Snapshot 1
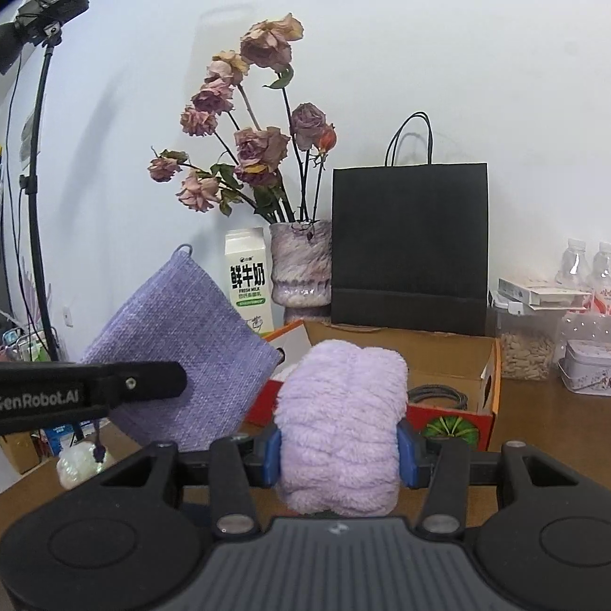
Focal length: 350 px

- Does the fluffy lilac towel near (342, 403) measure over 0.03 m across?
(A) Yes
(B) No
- (A) Yes
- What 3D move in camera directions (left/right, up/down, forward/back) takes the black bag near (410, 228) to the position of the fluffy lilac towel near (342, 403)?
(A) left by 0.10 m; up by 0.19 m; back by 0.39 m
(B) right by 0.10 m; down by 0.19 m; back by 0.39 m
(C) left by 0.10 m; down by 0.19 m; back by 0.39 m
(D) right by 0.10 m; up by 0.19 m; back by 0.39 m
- (C) left by 0.10 m; down by 0.19 m; back by 0.39 m
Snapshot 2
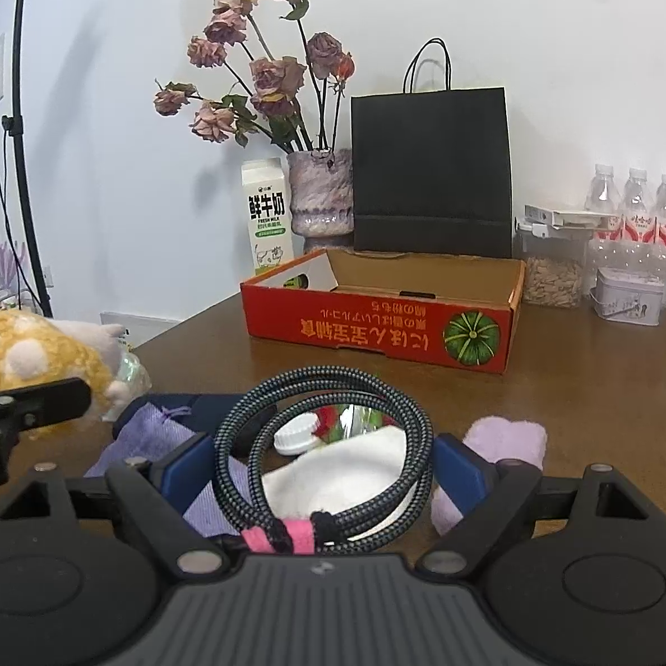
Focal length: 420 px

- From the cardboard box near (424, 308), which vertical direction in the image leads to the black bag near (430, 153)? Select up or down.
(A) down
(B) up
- (B) up
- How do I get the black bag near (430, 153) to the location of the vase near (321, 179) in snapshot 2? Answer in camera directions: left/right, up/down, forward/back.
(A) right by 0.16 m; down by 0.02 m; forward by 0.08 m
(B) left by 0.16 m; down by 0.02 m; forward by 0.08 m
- (B) left by 0.16 m; down by 0.02 m; forward by 0.08 m
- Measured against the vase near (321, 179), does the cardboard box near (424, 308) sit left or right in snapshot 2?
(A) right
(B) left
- (A) right
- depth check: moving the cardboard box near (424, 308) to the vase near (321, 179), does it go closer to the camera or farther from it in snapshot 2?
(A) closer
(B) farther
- (B) farther
